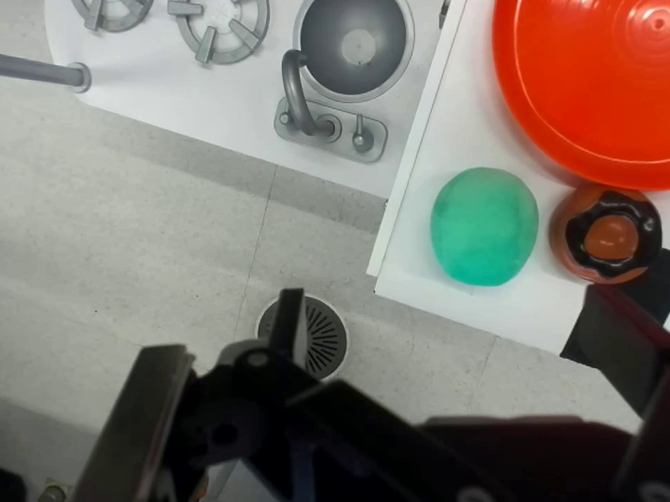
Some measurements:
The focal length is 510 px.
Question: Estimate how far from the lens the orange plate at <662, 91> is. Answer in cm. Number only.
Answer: 28.6

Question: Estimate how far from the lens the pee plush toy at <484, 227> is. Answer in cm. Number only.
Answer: 27.6

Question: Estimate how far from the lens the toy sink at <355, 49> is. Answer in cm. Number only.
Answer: 71.3

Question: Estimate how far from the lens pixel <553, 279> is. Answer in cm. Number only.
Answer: 32.5

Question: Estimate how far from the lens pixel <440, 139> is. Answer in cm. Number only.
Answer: 32.6

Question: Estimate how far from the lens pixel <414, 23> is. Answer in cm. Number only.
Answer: 65.8

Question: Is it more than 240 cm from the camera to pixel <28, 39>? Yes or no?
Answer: No

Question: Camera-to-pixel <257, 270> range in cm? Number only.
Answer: 124.6

